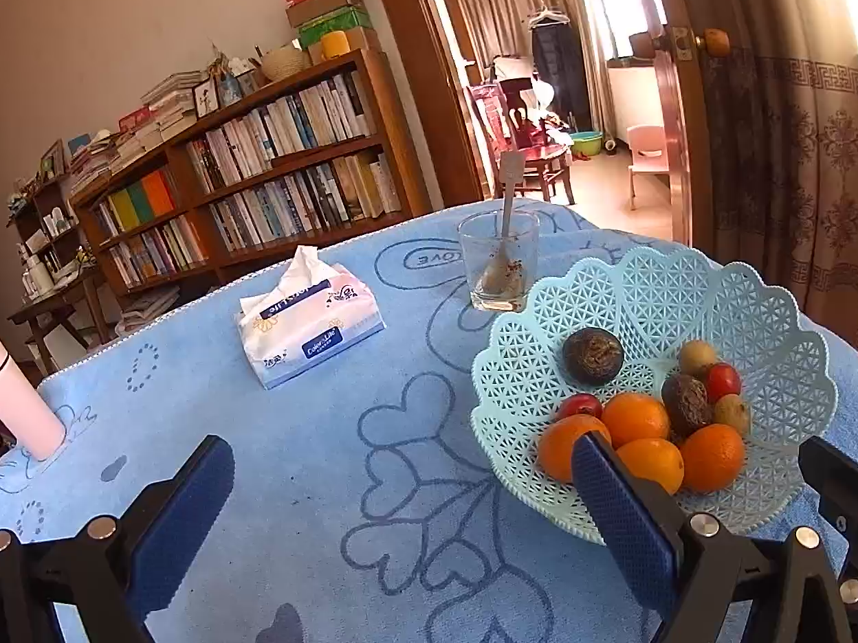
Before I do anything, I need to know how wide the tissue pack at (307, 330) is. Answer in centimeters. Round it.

Somewhere near 12 cm.

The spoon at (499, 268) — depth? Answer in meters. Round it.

Depth: 0.35 m.

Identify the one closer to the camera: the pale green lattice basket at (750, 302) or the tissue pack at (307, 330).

Closer: the pale green lattice basket

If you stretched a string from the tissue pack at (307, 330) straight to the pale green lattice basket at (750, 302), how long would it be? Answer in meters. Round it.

approx 0.35 m

